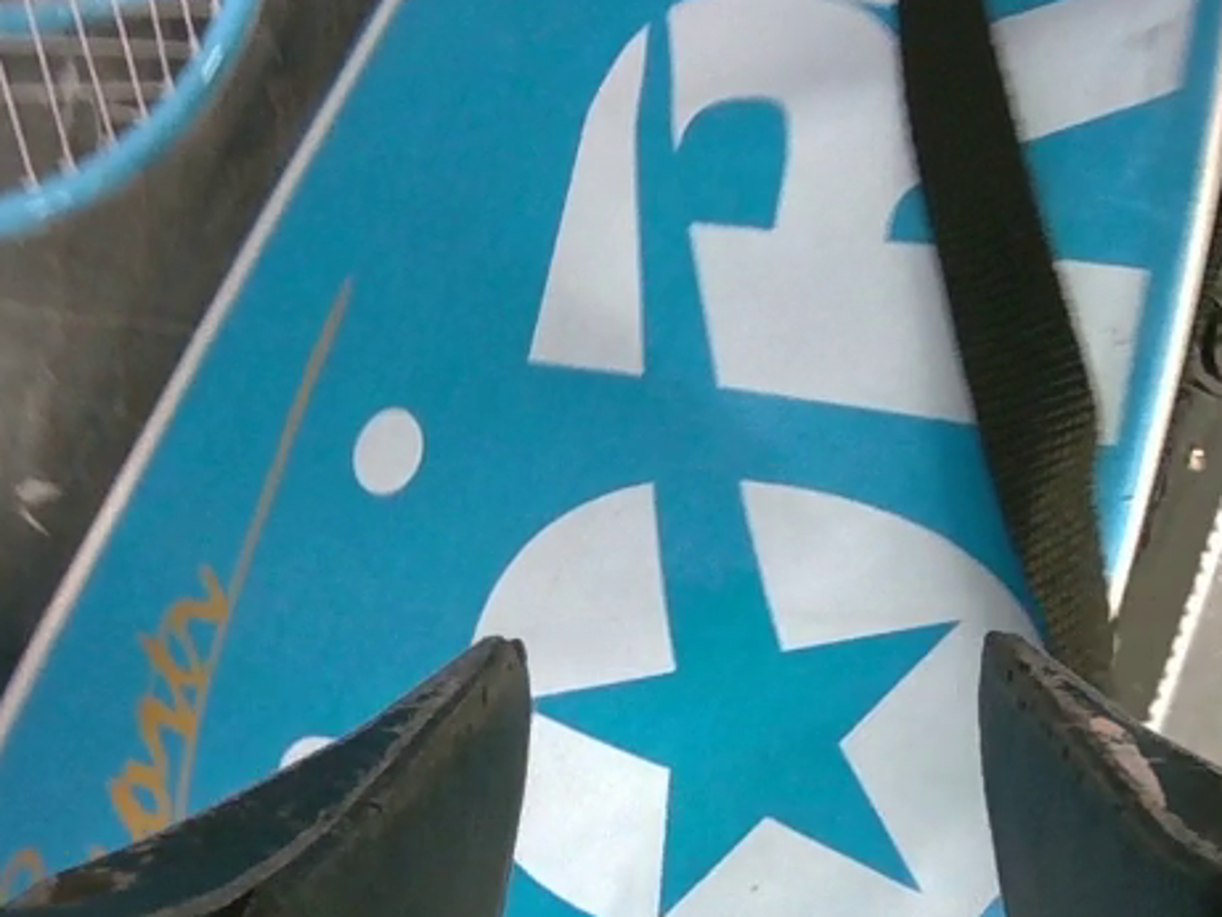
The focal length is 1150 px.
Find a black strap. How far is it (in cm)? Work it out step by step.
Pixel: (990, 274)
Edges: (948, 296), (1055, 268)
Apparent span = √((1055 − 948)² + (296 − 268)²) = 111 px
True span ≈ 1.7 cm
Distance from the camera = focal length × true span / apparent span = 1150 × 1.7 / 111 = 17.6 cm
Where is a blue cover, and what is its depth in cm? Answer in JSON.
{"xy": [499, 274], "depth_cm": 21.2}
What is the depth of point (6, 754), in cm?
24.1
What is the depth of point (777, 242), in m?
0.194
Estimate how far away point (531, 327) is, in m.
0.207
